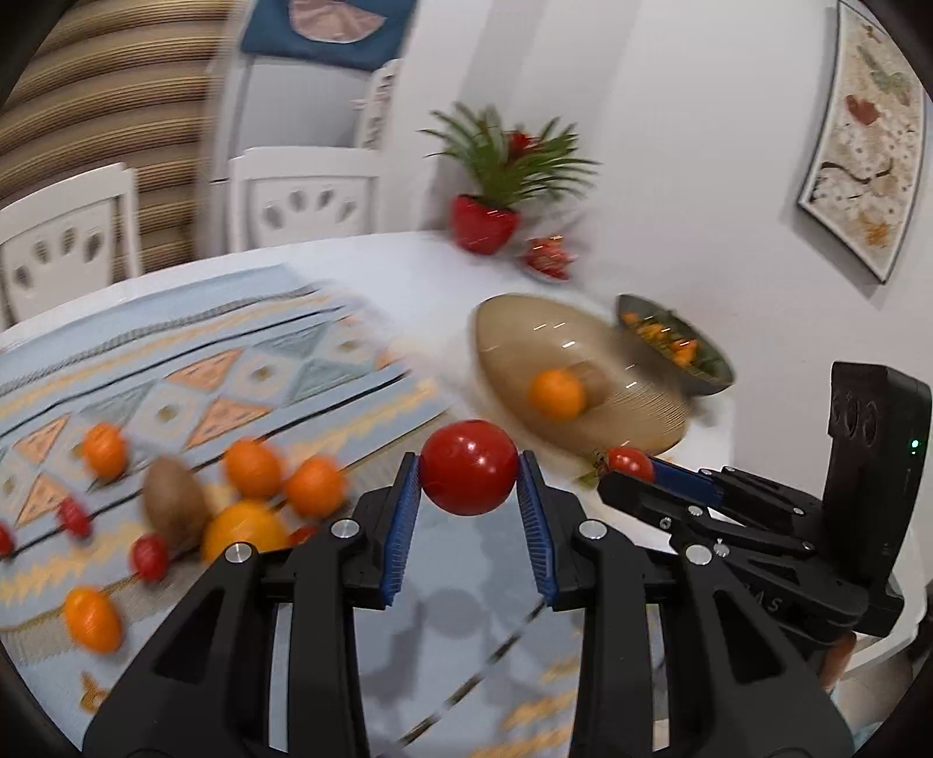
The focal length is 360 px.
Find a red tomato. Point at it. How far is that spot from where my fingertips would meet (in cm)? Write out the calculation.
Where the fingertips would meet: at (465, 467), depth ≈ 13.1 cm
Red tomato: at (467, 467), depth ≈ 10.7 cm
Ahead = object depth − fingertip depth = 10.7 − 13.1 = -2.4 cm
Right of the fingertips ≈ 0.1 cm
Down from the fingertips ≈ -0.6 cm
Distance = √(ahead² + right² + down²) = √((-2.4)² + 0.1² + (-0.6)²) = 2.5 cm
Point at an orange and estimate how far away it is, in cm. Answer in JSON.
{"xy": [254, 469], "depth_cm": 19.2}
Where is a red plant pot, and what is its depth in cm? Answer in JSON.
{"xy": [481, 230], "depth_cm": 71.2}
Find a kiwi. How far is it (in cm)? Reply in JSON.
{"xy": [176, 509], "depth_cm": 14.1}
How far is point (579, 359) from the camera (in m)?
0.48
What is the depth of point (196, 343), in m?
0.29
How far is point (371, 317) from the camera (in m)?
0.41
